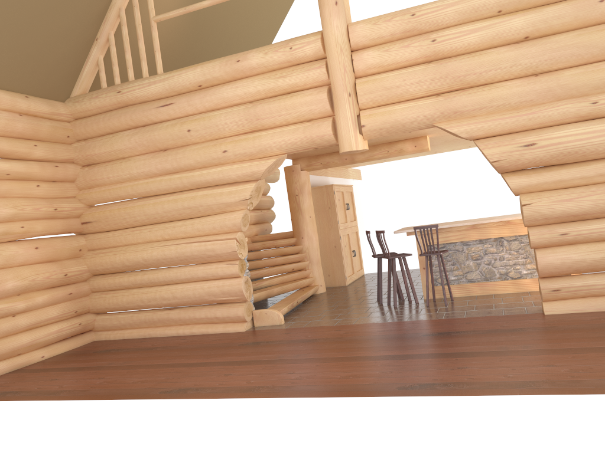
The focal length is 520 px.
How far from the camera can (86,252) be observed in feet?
31.7

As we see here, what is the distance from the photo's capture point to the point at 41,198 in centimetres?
887

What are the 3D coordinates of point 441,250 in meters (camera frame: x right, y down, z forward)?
(2.34, 0.40, 8.80)

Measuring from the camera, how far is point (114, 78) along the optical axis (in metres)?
9.36

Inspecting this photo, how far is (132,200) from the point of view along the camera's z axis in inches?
369

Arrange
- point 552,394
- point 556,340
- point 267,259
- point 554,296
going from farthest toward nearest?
point 267,259 > point 554,296 > point 556,340 > point 552,394

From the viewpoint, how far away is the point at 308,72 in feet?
26.2

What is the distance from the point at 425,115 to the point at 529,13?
72.6 inches

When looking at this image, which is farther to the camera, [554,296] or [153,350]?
[153,350]

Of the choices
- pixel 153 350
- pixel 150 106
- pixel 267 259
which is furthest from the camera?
pixel 267 259

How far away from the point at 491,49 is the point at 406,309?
13.5 ft

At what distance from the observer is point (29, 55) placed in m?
8.43

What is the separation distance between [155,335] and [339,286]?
15.5ft

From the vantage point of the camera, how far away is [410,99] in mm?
7610

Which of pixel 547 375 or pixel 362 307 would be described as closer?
pixel 547 375

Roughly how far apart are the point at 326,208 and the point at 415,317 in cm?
496

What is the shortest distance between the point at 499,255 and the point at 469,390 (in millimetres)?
4697

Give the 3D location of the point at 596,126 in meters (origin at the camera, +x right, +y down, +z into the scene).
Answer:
(3.75, -1.28, 6.69)

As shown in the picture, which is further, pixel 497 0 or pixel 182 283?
pixel 182 283

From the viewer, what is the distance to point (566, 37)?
6771mm

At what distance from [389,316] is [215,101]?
4.45m

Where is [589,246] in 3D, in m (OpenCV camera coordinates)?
(3.74, 0.26, 6.83)

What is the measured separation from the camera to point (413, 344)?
6.38 meters
